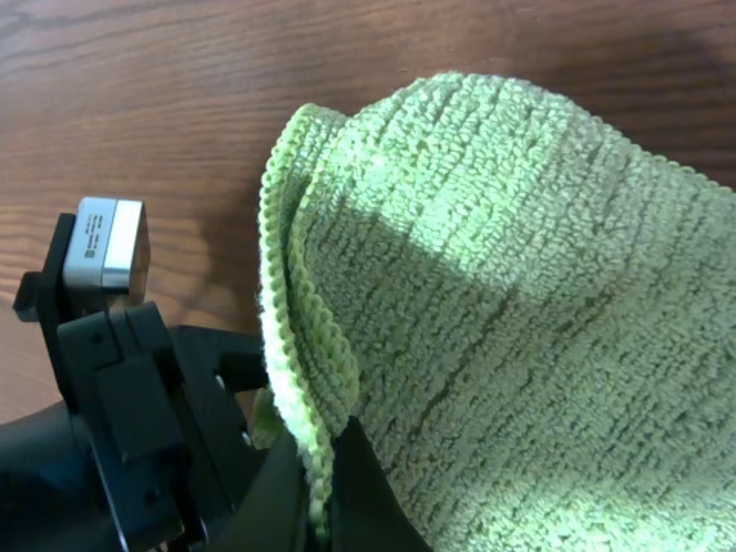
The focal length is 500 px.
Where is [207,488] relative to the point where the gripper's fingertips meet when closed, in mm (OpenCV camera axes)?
(-36, 26, 44)

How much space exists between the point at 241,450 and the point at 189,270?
0.14m

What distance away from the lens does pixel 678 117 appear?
0.550ft

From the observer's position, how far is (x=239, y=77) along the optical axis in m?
0.27

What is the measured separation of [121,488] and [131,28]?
0.32 metres

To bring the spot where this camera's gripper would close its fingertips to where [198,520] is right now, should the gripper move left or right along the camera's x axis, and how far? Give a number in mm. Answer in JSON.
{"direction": "left", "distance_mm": 38}

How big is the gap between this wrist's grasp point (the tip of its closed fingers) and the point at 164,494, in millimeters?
50

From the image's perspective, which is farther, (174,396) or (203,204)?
(203,204)

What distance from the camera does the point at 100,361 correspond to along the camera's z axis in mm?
127

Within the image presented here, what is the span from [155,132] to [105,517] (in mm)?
235

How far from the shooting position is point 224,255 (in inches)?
9.99

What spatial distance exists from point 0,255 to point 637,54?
0.44 metres

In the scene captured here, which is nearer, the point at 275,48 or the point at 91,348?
the point at 91,348

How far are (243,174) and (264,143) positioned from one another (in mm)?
20

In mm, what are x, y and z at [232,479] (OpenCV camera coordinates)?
(-40, 60, 143)

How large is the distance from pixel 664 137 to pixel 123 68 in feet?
1.04

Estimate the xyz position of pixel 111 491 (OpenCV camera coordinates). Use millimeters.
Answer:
(-61, 51, 113)

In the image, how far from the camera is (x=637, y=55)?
0.18 metres

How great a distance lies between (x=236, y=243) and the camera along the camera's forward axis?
0.825ft

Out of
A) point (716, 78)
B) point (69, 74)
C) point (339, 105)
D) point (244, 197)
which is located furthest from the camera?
point (69, 74)

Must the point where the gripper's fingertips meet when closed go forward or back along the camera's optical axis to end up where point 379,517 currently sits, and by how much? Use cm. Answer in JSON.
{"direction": "back", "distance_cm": 3.5}

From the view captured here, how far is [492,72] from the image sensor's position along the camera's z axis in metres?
0.20

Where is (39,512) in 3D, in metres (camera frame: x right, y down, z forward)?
(-0.088, 0.064, 0.125)

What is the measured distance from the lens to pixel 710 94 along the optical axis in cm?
16.5

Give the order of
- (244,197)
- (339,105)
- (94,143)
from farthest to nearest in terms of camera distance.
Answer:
(94,143), (244,197), (339,105)

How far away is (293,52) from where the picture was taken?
24.9cm

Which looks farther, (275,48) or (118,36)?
(118,36)
